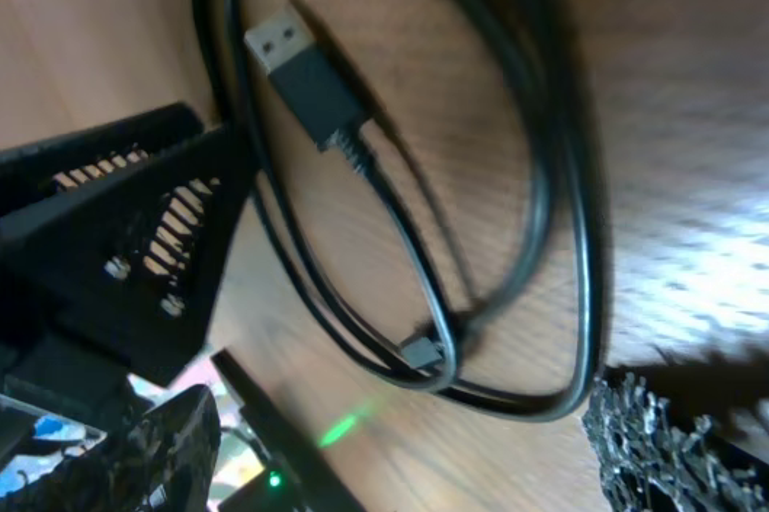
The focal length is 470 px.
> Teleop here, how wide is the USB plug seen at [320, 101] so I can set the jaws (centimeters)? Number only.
1.3
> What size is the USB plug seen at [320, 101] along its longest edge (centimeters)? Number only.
3.1
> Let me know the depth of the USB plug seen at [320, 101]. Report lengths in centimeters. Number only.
10.6
